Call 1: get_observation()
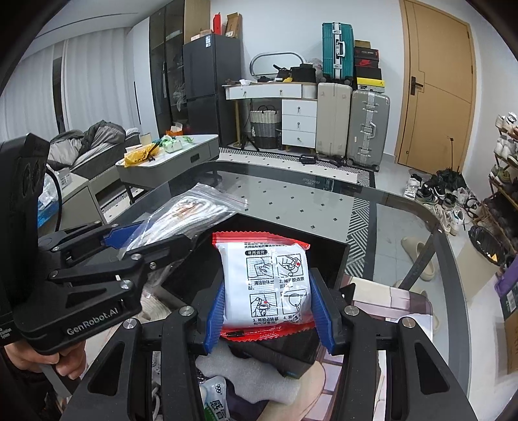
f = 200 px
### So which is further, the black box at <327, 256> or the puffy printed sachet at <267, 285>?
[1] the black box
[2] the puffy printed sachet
[1]

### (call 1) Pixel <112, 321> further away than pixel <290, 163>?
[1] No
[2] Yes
[1]

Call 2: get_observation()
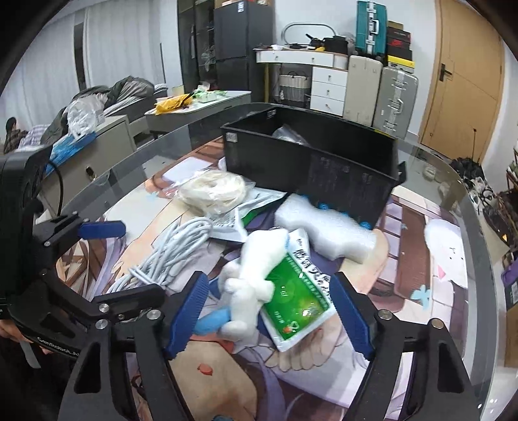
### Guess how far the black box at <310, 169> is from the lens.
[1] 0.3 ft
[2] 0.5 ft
[2]

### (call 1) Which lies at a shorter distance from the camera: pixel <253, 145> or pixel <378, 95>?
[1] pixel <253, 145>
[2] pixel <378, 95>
[2]

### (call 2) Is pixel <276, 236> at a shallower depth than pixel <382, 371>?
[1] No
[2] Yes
[1]

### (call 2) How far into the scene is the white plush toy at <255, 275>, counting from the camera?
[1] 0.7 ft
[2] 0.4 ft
[2]

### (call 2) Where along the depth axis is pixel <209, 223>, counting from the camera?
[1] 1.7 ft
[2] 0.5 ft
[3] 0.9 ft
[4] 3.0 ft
[2]

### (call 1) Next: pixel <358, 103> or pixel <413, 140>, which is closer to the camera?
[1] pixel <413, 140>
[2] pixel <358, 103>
[2]

